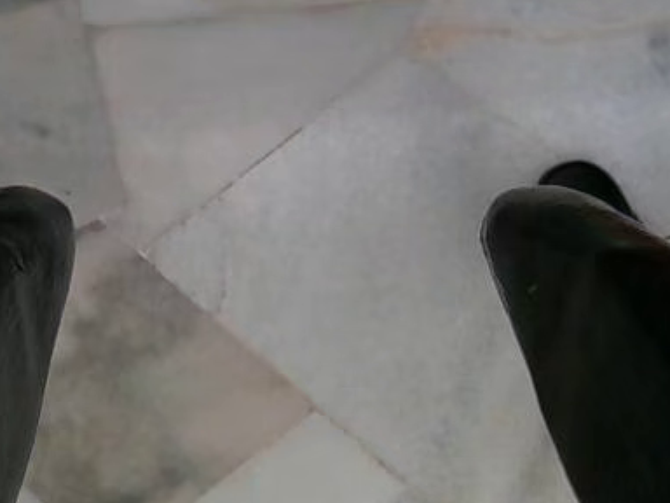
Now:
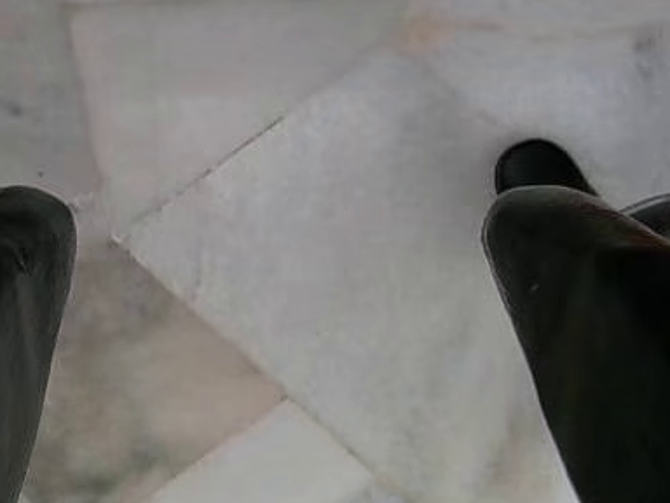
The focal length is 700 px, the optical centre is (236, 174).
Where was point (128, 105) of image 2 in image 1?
[151, 122]
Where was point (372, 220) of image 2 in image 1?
[394, 227]
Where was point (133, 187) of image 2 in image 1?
[157, 202]
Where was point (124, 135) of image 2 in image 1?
[148, 151]
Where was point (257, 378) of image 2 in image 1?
[284, 389]
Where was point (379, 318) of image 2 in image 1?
[404, 326]
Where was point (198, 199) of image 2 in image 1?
[221, 212]
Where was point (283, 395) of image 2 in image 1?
[311, 406]
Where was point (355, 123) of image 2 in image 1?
[373, 131]
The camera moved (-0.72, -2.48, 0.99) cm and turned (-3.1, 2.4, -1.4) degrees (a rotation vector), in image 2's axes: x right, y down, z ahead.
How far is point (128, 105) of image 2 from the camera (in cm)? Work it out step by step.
In image 1: (151, 122)
Lens distortion: small
Corrected for the turn = (151, 122) rotated by (3.1, -2.4, 1.4) degrees = (122, 81)
Parallax in y = 81 - 105 = -24 px
Pixels from centre = 81 - 174 = -93 px
Depth = (focal length · move down - pixels from centre · move ahead) / parallax = (700 · (-2.48) - (-93) · 0.99) / (-24) = (-1736 - (-92.07)) / (-24) = -1643.93 / (-24) = 68.5 cm
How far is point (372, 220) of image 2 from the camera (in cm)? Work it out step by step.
In image 1: (394, 227)
Lens distortion: small
Corrected for the turn = (394, 227) rotated by (3.1, -2.4, 1.4) degrees = (362, 192)
Parallax in y = 192 - 220 = -28 px
Pixels from centre = 192 - 174 = 18 px
Depth = (focal length · move down - pixels from centre · move ahead) / parallax = (700 · (-2.48) - 18 · 0.99) / (-28) = (-1736 - 17.82) / (-28) = -1753.82 / (-28) = 62.6 cm
